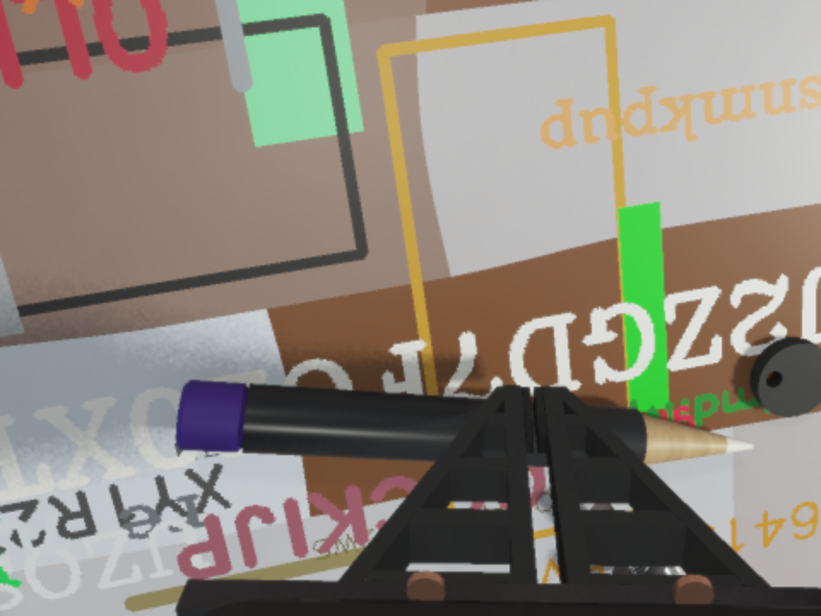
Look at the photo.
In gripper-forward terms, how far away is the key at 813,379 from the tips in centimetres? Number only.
1.9
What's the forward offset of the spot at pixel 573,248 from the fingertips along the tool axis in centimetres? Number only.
1.6
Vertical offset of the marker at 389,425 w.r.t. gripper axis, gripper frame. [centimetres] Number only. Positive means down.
+0.2
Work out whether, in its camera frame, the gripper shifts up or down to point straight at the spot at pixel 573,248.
up
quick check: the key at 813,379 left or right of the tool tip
right
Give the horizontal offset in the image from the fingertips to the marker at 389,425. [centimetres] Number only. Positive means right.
-2.8
